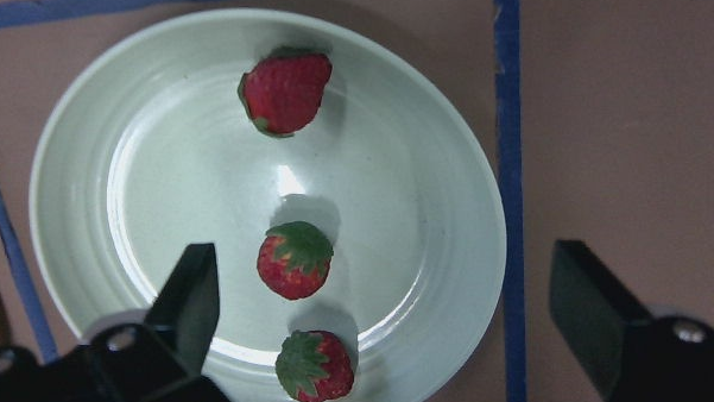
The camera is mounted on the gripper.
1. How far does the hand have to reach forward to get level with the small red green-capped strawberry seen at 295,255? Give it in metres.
0.060 metres.
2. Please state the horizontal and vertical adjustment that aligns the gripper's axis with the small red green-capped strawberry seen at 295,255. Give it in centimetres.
3.2 centimetres left and 2.8 centimetres down.
